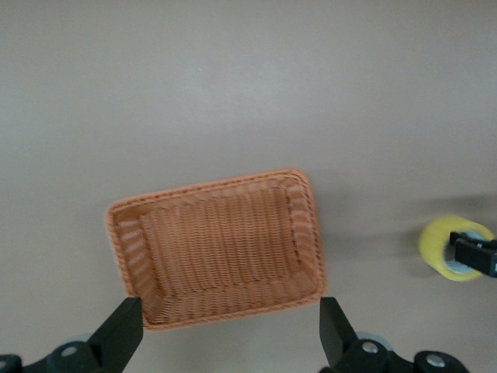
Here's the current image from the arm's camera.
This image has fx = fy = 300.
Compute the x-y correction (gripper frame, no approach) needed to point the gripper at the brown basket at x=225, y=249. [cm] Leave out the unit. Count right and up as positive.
-3.8, -8.2
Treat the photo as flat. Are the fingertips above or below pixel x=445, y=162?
below
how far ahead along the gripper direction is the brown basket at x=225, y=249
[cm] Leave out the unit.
39.1
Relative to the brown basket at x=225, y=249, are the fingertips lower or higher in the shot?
lower
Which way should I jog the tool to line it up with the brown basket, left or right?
left
